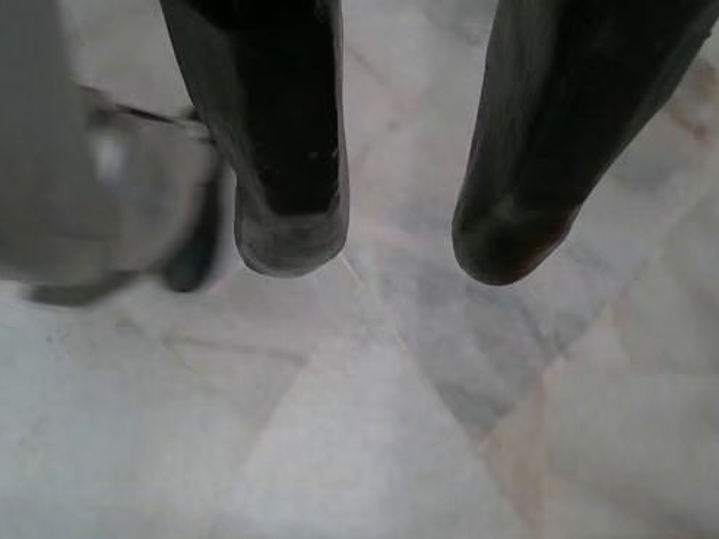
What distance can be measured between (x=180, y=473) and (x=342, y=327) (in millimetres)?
220

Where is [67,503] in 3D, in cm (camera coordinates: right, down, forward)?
(-28.8, 23.1, 56.5)

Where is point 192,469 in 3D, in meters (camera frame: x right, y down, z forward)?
(-0.169, 0.202, 0.582)

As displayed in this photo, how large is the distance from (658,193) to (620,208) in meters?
0.052

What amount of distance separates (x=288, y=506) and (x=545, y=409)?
0.955ft

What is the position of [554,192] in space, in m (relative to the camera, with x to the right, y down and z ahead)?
(0.024, -0.009, 0.070)

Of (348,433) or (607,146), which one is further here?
(348,433)

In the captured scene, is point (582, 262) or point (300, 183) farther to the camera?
point (582, 262)

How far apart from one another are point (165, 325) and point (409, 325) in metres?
0.255

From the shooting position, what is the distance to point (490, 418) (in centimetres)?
62.1

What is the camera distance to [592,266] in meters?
0.653

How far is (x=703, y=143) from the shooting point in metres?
0.688

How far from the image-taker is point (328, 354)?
1.992 feet

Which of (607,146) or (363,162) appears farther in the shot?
(363,162)

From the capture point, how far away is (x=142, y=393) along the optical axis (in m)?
0.583

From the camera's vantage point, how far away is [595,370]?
641mm

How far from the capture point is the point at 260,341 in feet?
1.975

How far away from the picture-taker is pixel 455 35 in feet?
2.164

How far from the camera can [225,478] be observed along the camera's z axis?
585 mm

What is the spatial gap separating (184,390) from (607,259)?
1.587 feet

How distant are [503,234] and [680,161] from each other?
707mm
